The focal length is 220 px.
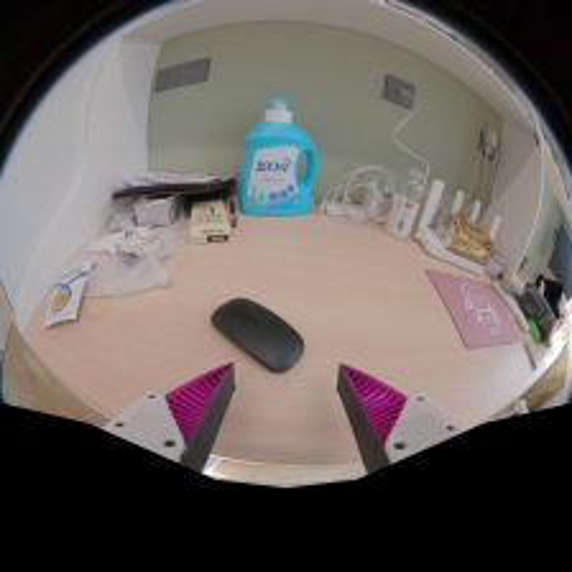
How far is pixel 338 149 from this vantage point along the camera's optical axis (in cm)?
49.5

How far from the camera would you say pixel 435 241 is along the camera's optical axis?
468 millimetres

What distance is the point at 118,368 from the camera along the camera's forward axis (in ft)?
0.593

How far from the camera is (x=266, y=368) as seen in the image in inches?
8.60

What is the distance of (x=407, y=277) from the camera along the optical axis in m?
0.382

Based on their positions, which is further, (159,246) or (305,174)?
(305,174)

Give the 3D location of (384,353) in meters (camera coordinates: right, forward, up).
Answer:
(0.120, 0.247, -0.084)

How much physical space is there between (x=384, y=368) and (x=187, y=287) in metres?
0.278

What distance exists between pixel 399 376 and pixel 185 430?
234 millimetres

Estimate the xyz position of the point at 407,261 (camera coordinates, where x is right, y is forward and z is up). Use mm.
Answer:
(258, 427, 50)

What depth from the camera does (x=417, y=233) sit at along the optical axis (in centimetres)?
50.2

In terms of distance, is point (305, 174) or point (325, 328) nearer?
point (325, 328)

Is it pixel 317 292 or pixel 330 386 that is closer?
pixel 330 386

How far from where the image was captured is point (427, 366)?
23.3 centimetres

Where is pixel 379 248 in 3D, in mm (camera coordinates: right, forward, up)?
(201, 451, 79)

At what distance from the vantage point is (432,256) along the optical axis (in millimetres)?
471

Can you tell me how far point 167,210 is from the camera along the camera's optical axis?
39.3 centimetres

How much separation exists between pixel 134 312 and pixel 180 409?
216 mm

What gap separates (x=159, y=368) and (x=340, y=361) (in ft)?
0.651

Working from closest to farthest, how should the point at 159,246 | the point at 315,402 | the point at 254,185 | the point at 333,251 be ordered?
the point at 315,402 < the point at 159,246 < the point at 333,251 < the point at 254,185

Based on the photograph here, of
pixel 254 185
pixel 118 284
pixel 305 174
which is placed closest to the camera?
pixel 118 284

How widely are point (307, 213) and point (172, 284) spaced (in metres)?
0.376

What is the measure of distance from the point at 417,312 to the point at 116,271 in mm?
489
